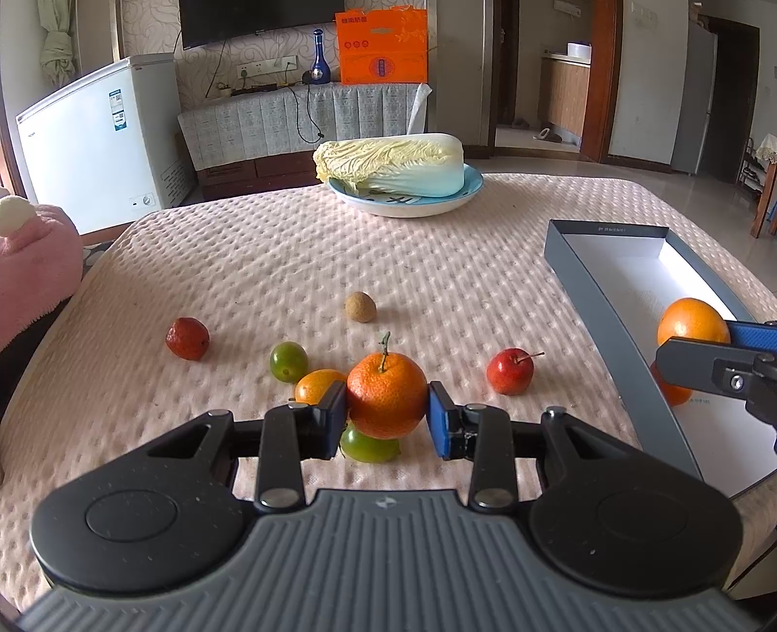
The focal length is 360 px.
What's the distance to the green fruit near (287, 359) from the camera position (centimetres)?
22.9
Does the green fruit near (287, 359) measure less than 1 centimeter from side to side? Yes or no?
no
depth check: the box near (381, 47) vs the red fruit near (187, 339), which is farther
box
